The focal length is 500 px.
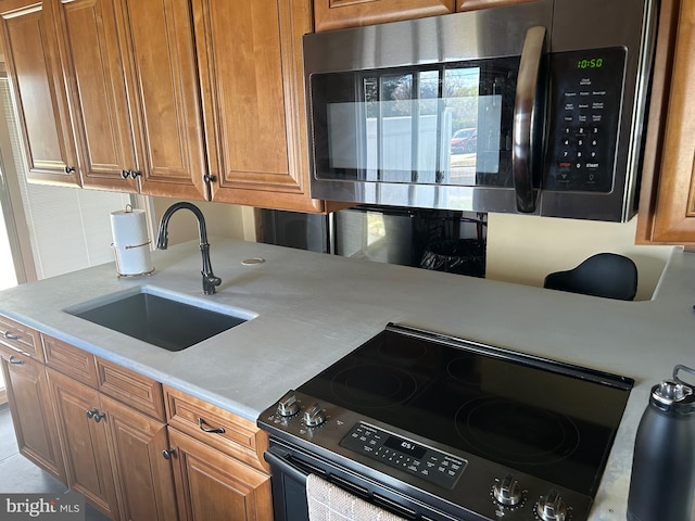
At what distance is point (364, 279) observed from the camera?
1.91 metres

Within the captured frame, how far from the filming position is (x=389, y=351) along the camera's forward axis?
4.46 feet

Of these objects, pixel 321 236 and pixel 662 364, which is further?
pixel 321 236

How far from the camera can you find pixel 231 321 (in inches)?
67.6

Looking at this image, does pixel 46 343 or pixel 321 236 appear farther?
pixel 321 236

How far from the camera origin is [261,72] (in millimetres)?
1474

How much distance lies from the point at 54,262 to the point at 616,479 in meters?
2.95

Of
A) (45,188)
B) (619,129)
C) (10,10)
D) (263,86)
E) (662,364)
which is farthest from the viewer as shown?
(45,188)

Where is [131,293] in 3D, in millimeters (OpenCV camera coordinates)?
(-828, 127, 1926)

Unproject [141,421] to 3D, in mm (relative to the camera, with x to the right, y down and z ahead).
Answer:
(-594, 465, 1446)

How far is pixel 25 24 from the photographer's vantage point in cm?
210

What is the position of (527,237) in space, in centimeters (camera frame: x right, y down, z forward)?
(93, -12, 258)

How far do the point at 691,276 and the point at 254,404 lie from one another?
1585 millimetres

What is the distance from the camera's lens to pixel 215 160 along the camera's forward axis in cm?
168

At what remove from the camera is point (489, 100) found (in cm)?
106

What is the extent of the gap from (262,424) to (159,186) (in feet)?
3.71

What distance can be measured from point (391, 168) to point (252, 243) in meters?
1.41

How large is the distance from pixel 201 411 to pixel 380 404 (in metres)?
0.46

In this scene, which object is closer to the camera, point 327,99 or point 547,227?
point 327,99

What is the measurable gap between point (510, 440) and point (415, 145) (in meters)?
0.67

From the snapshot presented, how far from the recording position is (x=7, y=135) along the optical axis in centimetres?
263

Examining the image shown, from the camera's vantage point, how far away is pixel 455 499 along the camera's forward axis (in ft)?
2.79

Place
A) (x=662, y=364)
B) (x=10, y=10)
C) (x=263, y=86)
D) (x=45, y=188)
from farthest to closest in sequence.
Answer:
(x=45, y=188), (x=10, y=10), (x=263, y=86), (x=662, y=364)
